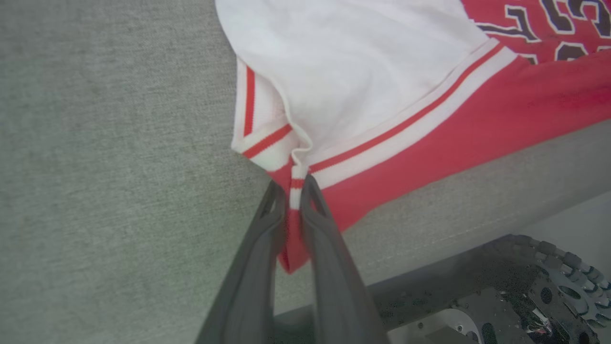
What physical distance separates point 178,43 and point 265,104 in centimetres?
5.5

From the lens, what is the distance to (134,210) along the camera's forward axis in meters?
0.107

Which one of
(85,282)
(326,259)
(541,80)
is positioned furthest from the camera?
(541,80)

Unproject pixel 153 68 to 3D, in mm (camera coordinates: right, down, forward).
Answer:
(-75, -47, 114)

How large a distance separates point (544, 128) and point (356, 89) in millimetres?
137

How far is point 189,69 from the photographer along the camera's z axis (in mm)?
116

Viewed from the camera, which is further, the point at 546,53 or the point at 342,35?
the point at 546,53

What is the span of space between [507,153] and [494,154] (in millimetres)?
12

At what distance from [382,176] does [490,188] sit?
82 mm

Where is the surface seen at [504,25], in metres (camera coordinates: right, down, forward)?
(0.129, -0.089, 0.146)

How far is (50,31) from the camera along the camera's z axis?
10.9 cm

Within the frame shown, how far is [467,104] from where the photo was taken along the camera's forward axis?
5.21 inches

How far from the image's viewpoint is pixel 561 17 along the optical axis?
0.515ft

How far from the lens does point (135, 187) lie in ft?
0.354

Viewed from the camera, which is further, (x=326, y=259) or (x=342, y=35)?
(x=342, y=35)

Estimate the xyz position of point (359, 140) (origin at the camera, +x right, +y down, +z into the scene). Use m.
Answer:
(0.028, -0.012, 0.123)

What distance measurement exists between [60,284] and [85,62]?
0.106m

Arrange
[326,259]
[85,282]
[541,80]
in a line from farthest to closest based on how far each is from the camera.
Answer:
[541,80] > [85,282] > [326,259]

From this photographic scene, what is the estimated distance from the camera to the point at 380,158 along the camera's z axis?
12.4 cm

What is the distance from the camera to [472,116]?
135 mm

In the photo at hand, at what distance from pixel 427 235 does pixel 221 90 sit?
143 millimetres

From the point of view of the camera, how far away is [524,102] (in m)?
0.143

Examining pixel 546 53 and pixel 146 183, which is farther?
pixel 546 53
